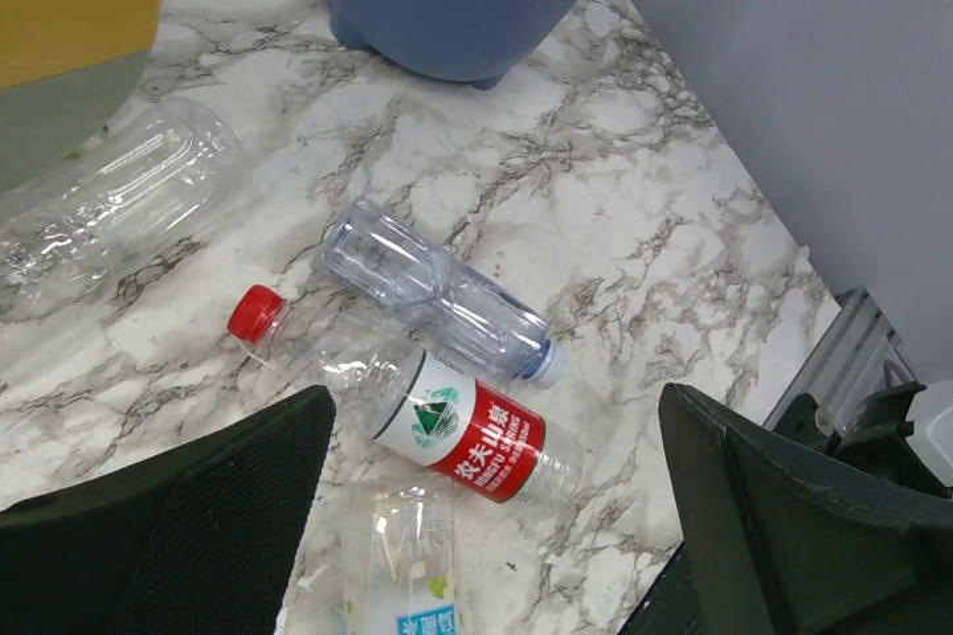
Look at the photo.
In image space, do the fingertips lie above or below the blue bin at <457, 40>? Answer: The fingertips appear below the blue bin at <457, 40> in the picture.
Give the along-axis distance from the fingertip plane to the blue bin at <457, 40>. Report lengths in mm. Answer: 347 mm from the fingertips.
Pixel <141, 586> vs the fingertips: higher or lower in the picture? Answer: In the picture, pixel <141, 586> appears lower than the fingertips.
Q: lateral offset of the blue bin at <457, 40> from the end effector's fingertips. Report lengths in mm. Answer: 38 mm to the left to line up with the blue bin at <457, 40>.
